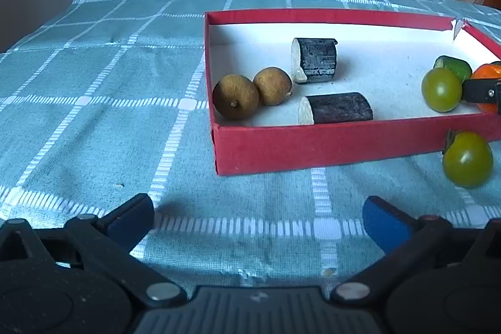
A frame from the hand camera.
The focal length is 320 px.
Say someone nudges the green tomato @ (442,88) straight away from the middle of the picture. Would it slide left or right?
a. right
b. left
a
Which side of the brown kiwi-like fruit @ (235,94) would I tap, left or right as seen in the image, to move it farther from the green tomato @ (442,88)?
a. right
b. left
a
